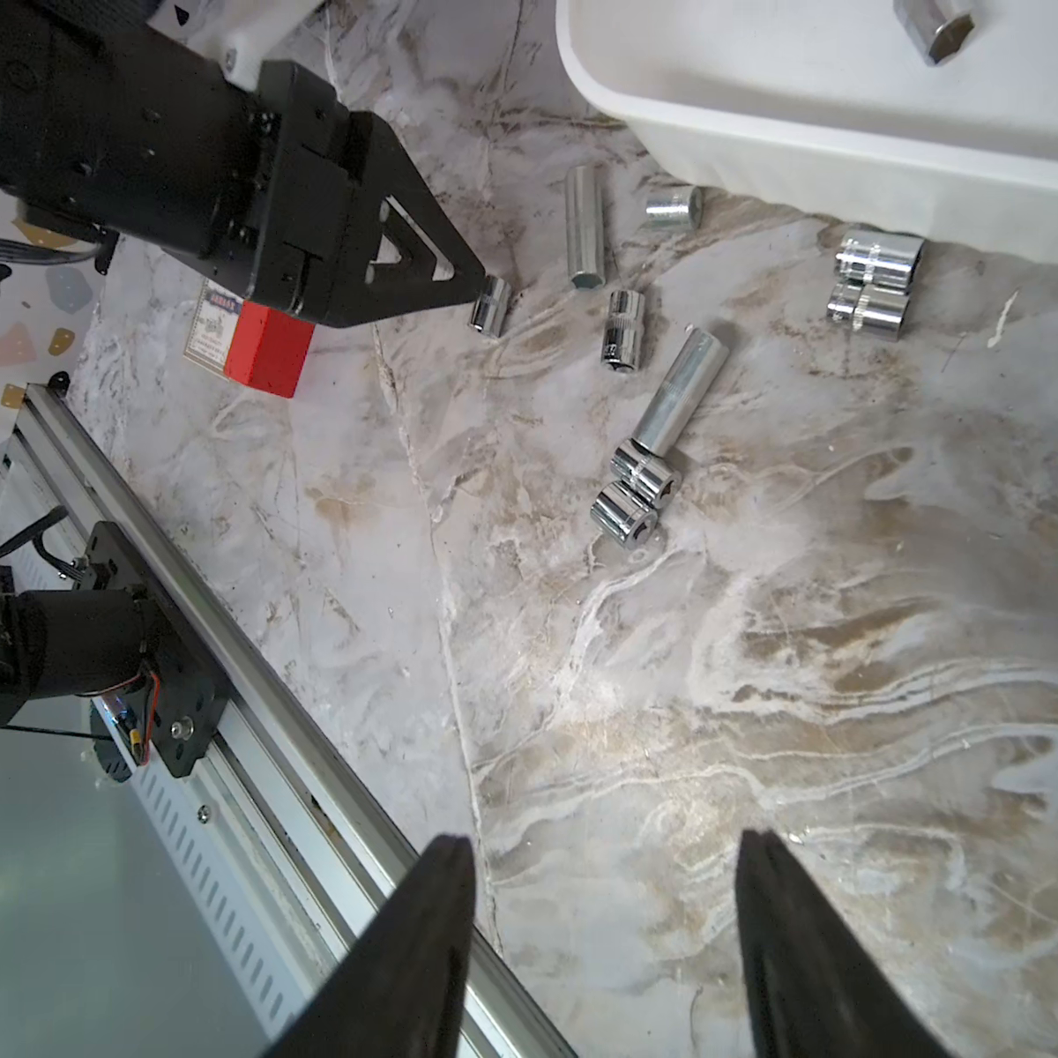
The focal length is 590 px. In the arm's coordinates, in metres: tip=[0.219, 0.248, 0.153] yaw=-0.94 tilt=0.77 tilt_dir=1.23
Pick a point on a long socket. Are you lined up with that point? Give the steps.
Long socket: pixel (704, 354)
Where the gripper would land, going straight down: (795, 729)
Error right in the picture ≈ -0.025 m
Error up in the picture ≈ 0.132 m
Picture right, in the arm's axes = (cos(yaw), sin(yaw)) = (cos(-0.94), sin(-0.94)) = (0.590, -0.808)
Picture up, in the arm's axes = (-sin(yaw), cos(yaw)) = (0.808, 0.590)
Move = error right * picture right + error up * picture up = -0.025 * (0.590, -0.808) + 0.132 * (0.808, 0.590) = (0.092, 0.098) m
Goal = tip + move = (0.219, 0.248) + (0.092, 0.098) = (0.311, 0.346) m
Distance to move = sqrt(0.092^2 + 0.098^2) = 0.134 m
Lined up (within 0.02 m)? 0.134 >= 0.02, so no
